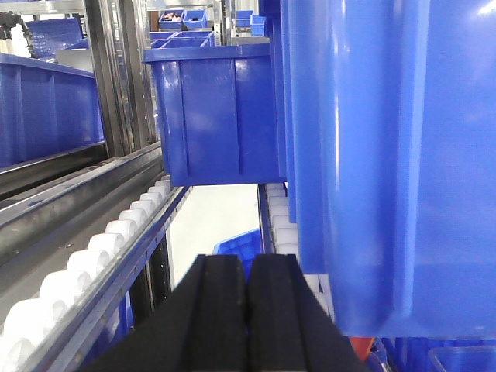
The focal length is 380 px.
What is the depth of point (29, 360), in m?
0.234
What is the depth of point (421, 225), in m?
0.169
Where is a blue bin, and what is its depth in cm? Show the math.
Position in the image: (215, 92)
Opposite edges: (206, 48), (220, 184)
Size in the image = sqrt((220 - 206)**2 + (184 - 48)**2) = 137 px
Actual size ~ 17.5 cm
Depth = focal length * actual size / size in the image = 380 * 17.5 / 137 = 48.5 cm
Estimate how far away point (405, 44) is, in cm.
14.0
